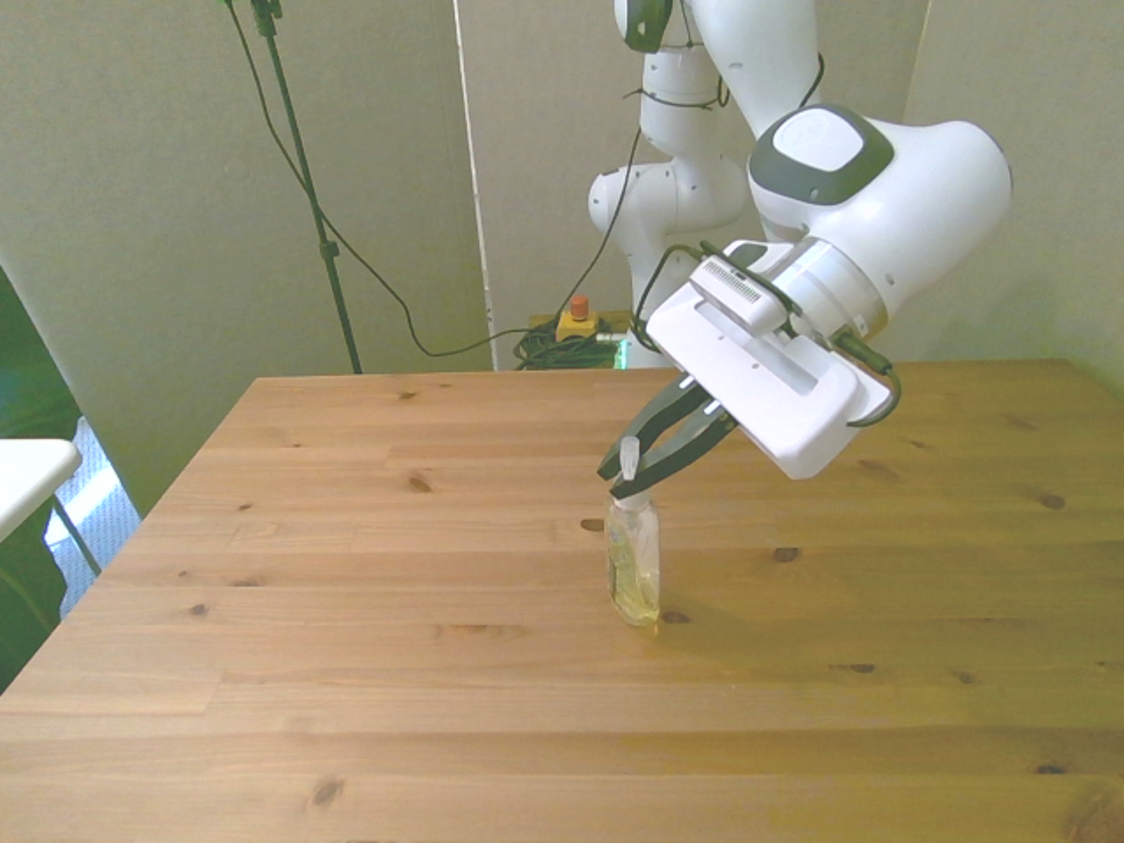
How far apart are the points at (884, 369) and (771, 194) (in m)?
0.16
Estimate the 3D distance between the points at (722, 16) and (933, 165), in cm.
27.4
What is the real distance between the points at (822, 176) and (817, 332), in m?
0.11
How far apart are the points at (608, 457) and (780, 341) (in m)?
0.15
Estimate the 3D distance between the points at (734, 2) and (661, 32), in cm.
18.2
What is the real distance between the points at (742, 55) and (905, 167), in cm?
24.3
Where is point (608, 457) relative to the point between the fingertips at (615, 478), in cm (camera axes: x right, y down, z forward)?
-0.5, -1.6, 0.1
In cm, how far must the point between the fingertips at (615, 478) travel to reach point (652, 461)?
3.7
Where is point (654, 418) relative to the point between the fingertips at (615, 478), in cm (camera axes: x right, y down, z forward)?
2.9, -4.5, -0.4
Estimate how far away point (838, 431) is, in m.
0.43
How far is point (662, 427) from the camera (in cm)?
52.0
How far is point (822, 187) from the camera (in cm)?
47.9
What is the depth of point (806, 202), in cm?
49.1
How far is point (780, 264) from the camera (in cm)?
48.6
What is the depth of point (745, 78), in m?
0.65
